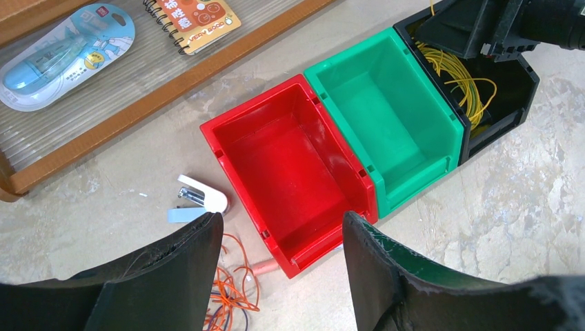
Q1. left or right of the jaws: the spiral notebook
A1. left

Q2. Looking at this photo, what's the depth of the spiral notebook?
A2. approx. 36.3cm

